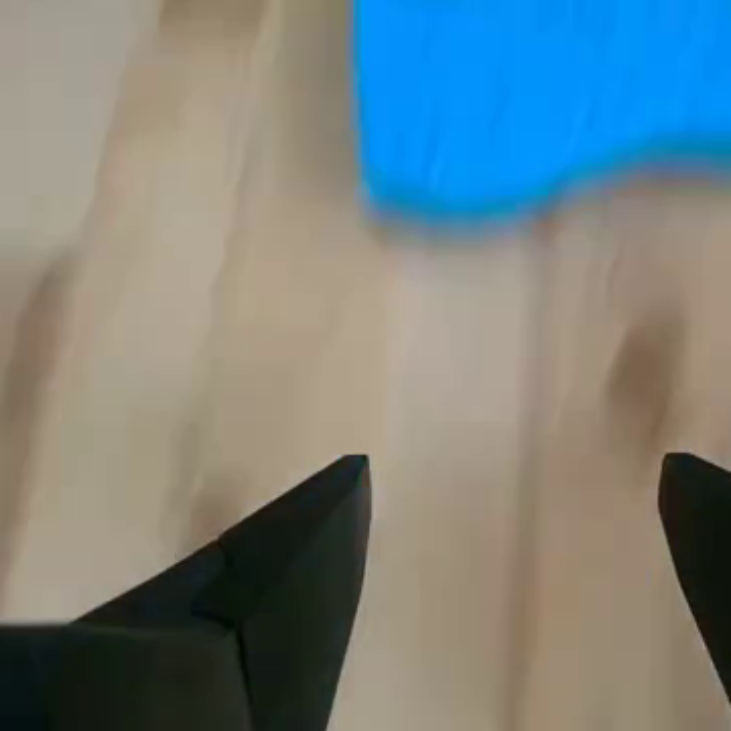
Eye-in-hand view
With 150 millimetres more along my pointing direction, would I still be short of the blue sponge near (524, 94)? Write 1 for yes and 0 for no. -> 0
